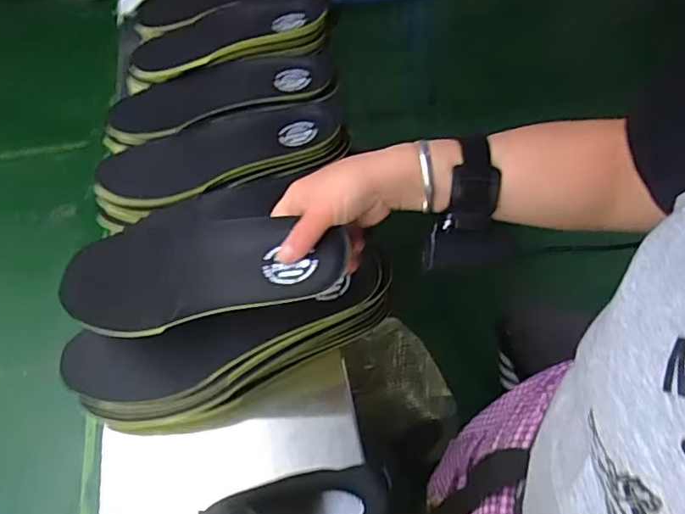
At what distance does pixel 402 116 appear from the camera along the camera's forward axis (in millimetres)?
1698

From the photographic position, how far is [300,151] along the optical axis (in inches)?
23.38

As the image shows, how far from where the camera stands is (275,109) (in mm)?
631

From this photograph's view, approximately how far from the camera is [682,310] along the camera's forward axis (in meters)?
0.223

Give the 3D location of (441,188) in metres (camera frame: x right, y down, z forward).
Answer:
(0.074, -0.051, 0.408)

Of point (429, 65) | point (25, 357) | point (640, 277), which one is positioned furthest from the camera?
point (429, 65)

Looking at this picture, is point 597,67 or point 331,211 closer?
point 331,211

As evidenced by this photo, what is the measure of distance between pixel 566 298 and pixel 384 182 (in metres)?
0.879

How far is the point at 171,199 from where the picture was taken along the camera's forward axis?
59.9 cm

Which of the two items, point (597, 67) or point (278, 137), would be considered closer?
point (278, 137)

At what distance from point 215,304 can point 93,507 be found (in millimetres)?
241

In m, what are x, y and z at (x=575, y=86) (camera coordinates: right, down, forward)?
(0.832, -0.611, 1.940)

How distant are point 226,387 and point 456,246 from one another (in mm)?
238

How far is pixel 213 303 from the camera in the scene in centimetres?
42.1

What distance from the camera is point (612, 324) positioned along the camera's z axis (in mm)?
250

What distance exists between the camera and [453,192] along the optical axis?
403mm

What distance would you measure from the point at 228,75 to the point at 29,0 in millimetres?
463

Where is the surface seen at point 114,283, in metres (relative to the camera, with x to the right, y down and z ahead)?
(-0.190, 0.022, 0.454)

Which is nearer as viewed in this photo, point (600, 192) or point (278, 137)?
point (600, 192)

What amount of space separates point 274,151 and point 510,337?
2.267 ft

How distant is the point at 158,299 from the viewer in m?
0.436

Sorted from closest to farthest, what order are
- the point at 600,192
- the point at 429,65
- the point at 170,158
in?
the point at 600,192
the point at 170,158
the point at 429,65

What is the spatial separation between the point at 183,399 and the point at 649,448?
37.2 cm
